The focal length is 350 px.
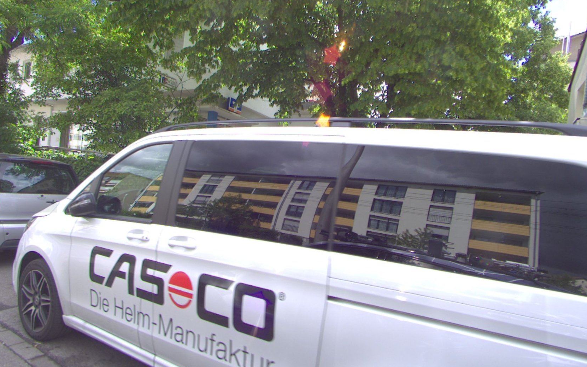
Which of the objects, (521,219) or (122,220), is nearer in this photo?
(521,219)

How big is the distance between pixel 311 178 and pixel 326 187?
13 centimetres

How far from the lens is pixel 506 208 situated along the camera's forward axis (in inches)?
55.3

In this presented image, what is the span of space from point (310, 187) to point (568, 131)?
1096mm

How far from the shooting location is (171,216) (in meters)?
2.24

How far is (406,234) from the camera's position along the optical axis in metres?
1.53

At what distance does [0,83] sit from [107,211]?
10051mm

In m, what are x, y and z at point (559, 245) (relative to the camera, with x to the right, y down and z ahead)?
(0.98, 0.22, 1.29)

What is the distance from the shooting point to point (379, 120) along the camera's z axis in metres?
1.81

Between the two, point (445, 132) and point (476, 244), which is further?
point (445, 132)

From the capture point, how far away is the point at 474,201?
1.43 meters

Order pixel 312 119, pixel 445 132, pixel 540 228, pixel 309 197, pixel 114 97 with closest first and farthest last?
pixel 540 228, pixel 445 132, pixel 309 197, pixel 312 119, pixel 114 97

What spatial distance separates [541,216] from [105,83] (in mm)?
9006

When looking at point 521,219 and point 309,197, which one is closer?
point 521,219

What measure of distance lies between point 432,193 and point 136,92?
7.41 metres

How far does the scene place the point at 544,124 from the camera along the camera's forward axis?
144 centimetres

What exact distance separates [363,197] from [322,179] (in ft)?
0.80

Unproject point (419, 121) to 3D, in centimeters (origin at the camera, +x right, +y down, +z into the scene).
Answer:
(61, -29, 172)

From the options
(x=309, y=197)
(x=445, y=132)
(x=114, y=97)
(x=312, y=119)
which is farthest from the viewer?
(x=114, y=97)

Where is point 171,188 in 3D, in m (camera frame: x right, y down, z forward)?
(-0.82, 0.04, 2.31)

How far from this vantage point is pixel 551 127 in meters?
1.44

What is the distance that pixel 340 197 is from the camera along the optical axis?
64.8 inches

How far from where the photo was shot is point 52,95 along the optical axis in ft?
25.2
